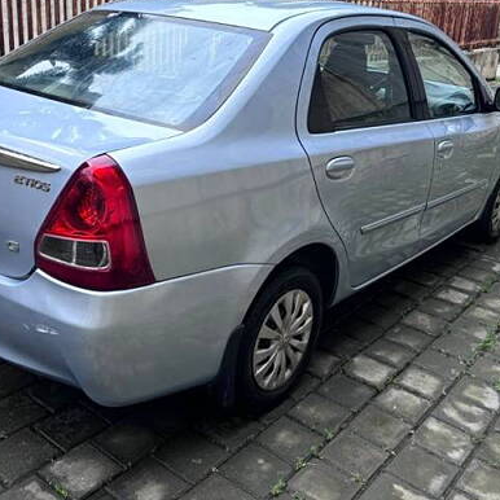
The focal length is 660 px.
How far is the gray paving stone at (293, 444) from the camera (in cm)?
262.1
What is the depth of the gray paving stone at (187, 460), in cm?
253.7
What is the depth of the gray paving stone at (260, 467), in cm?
244.5
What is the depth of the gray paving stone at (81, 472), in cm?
239.1
